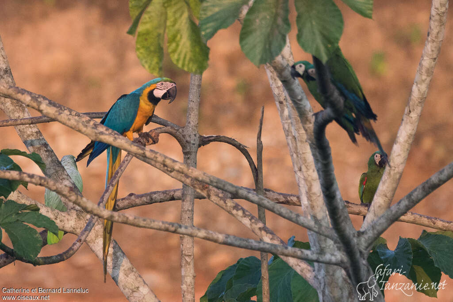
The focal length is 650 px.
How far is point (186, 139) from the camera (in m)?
2.60
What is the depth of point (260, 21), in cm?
157.4
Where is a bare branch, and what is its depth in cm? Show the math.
Position in the image: (234, 144)
Opposite edges: (201, 135), (257, 170)
Size in the image = sqrt((257 - 201)^2 + (170 - 135)^2) = 66 px
Actual size: about 26.0 cm
Depth = focal length * actual size / size in the image = 650 * 26.0 / 66 = 256.1 cm
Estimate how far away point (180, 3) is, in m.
1.66
